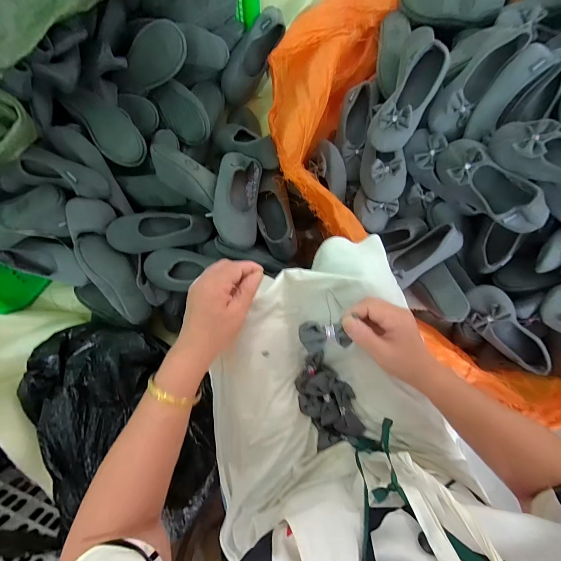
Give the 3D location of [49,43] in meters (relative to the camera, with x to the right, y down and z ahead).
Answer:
(-0.460, -0.472, 0.544)

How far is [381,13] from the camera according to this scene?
0.743 meters

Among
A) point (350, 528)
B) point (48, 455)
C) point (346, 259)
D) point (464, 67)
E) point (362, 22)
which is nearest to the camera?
point (350, 528)

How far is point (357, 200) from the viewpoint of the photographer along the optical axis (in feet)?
2.205

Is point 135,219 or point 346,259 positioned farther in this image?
point 135,219

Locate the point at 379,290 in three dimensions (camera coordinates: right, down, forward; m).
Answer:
(0.135, 0.013, 0.371)

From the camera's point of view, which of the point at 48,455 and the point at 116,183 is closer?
the point at 48,455

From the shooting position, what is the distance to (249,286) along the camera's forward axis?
1.072ft

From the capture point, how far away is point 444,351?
564 millimetres

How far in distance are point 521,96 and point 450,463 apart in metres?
0.742

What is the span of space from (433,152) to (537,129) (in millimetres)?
174

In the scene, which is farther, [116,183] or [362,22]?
[362,22]

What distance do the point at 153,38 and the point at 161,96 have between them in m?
0.115

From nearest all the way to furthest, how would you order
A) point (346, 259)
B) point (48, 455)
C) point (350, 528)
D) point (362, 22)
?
point (350, 528), point (346, 259), point (48, 455), point (362, 22)

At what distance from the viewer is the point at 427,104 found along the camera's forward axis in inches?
24.41

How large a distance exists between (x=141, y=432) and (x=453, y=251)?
0.680 m

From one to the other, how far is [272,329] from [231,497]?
0.785 ft

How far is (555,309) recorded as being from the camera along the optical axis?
22.82 inches

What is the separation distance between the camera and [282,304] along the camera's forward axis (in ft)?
1.348

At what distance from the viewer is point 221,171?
0.621 metres

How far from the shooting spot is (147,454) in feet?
0.905

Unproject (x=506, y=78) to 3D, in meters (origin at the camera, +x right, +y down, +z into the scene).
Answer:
(0.471, -0.420, 0.568)

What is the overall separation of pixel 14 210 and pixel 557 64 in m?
1.213
